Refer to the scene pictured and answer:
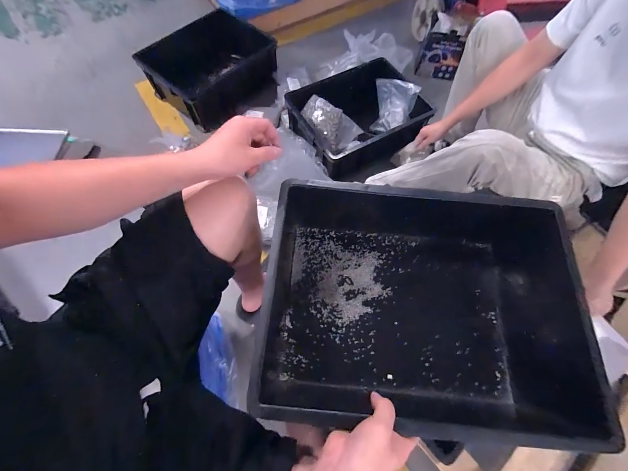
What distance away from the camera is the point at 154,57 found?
1213 mm

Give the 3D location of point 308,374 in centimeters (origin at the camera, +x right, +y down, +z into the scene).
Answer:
(-1.1, 26.1, 50.1)

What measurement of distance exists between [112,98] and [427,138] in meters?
1.463

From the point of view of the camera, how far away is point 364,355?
511 mm

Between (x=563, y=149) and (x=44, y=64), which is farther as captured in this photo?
(x=44, y=64)

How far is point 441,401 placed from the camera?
481 mm

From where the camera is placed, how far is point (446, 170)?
26.76 inches

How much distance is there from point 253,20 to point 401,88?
1162 millimetres

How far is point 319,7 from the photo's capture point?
1.610 m

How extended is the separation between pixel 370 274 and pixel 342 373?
19.9cm

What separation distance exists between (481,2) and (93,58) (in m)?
1.769

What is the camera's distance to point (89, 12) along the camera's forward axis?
1.474m

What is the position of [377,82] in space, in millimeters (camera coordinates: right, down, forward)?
(263, -631, 1100)

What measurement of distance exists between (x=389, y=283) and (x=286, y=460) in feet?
1.135

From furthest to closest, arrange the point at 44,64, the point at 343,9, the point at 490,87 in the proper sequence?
the point at 343,9 → the point at 44,64 → the point at 490,87

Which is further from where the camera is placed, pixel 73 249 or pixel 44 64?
pixel 44 64

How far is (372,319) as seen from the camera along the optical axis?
0.533 metres

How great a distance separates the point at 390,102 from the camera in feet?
3.610

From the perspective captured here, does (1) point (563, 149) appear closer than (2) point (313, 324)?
No

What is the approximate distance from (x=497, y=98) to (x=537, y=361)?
739mm

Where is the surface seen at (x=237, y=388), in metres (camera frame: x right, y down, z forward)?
(-0.203, 0.406, 0.707)

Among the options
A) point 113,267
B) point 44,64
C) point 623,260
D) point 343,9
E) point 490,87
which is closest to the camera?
point 113,267

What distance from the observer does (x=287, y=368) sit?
501mm
